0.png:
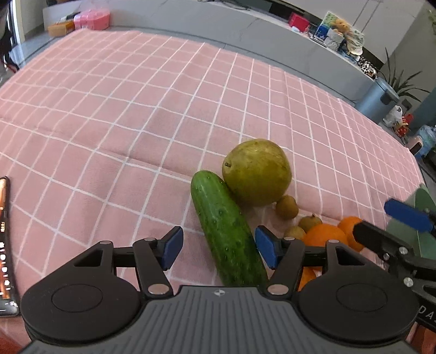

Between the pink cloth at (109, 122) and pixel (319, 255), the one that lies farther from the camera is the pink cloth at (109, 122).
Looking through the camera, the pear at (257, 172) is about 0.160 m away.
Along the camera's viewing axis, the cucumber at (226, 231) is 0.148 m out.
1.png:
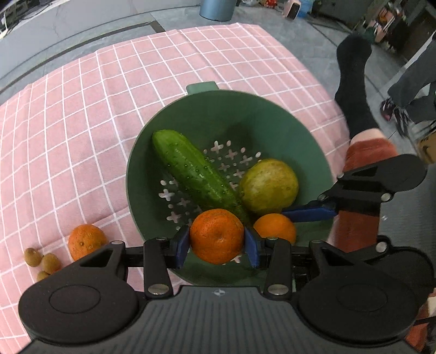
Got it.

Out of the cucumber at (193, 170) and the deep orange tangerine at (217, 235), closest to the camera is the deep orange tangerine.
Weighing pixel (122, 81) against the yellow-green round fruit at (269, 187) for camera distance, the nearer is the yellow-green round fruit at (269, 187).
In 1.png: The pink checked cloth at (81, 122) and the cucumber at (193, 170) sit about 0.199 m from each other.
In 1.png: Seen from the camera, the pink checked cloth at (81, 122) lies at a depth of 0.237 m.
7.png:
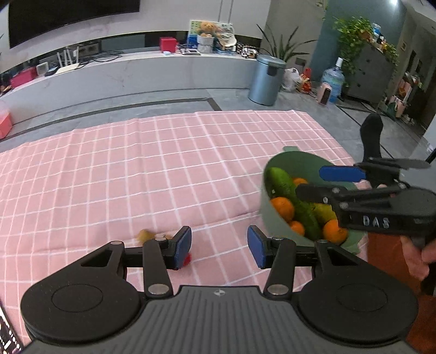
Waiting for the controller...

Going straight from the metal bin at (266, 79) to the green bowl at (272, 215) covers 1.455 m.
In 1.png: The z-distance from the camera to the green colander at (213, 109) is 0.211 m.
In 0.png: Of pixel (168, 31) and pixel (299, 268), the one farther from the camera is pixel (168, 31).
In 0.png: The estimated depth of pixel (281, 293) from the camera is 0.058 m.
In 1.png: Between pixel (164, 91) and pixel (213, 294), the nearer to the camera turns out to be pixel (213, 294).
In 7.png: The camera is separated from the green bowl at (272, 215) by 0.263 m.
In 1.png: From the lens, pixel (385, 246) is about 0.084 m away.
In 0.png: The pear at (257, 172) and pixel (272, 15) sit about 1.661 m from each other.
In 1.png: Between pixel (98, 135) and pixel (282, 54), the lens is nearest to pixel (98, 135).
